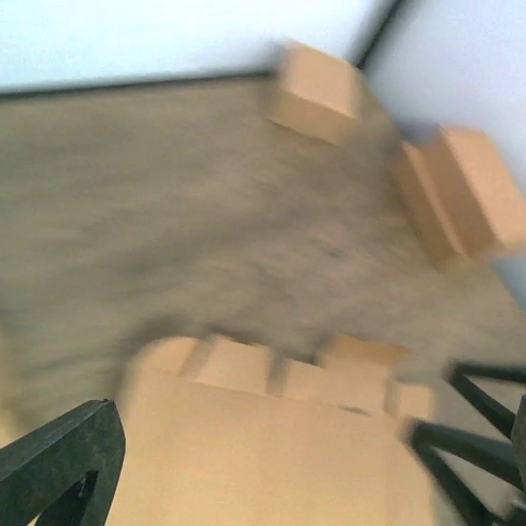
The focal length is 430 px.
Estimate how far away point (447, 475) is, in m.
0.22
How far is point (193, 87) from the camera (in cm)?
58.6
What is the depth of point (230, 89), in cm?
61.4
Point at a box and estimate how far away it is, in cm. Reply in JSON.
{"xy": [317, 90], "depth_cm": 59.1}
